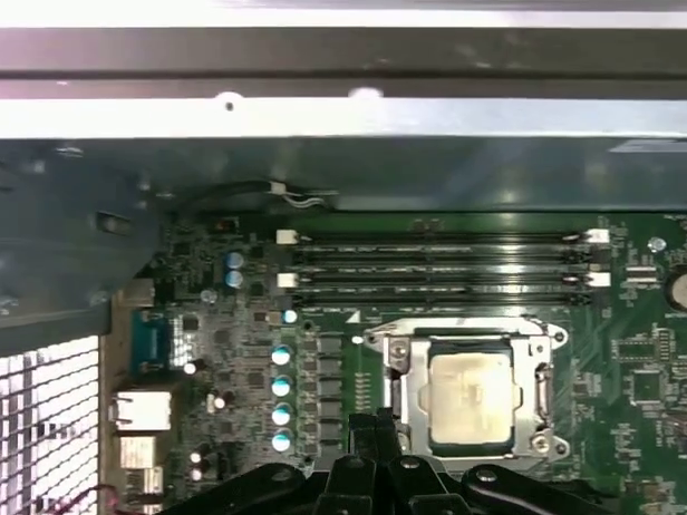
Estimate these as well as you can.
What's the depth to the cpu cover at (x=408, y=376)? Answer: 21.4 cm
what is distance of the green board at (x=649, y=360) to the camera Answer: 22.1 cm
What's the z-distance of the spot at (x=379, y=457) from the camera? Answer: 12.1 cm
